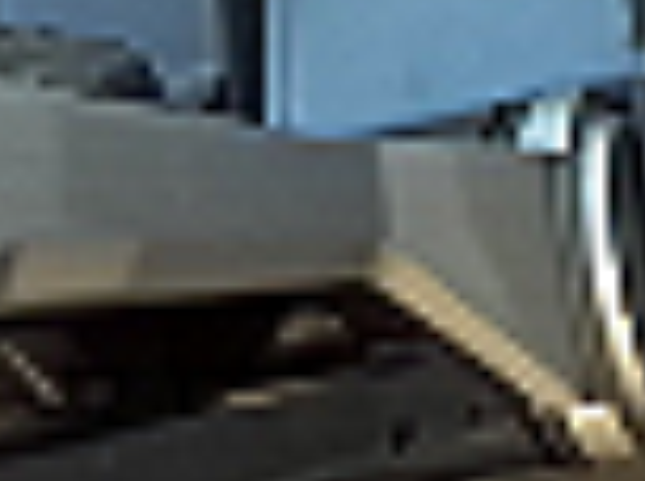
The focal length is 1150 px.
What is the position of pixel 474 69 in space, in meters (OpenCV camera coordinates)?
(0.063, -0.070, 0.463)

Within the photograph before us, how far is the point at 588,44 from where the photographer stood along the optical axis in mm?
430

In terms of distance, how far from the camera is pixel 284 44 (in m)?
0.527

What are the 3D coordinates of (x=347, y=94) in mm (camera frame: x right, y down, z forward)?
(12, -64, 505)

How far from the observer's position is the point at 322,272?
0.237 meters

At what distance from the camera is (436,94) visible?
0.473m

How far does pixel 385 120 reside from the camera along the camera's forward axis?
48.9cm

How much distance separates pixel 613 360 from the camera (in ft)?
1.159

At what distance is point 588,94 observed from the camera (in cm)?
37.6

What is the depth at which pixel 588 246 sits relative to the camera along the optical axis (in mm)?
352

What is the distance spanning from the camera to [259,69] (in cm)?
52.9
